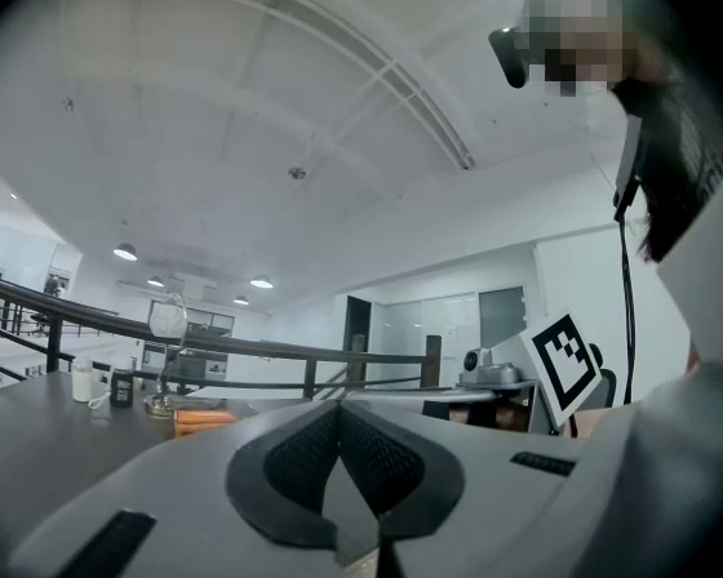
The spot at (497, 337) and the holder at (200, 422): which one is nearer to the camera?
the holder at (200, 422)
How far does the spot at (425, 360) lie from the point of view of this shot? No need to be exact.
210cm
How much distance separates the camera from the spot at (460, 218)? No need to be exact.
238cm
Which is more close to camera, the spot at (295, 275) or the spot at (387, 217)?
the spot at (387, 217)
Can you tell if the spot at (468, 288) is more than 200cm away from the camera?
yes
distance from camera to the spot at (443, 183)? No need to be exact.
266cm
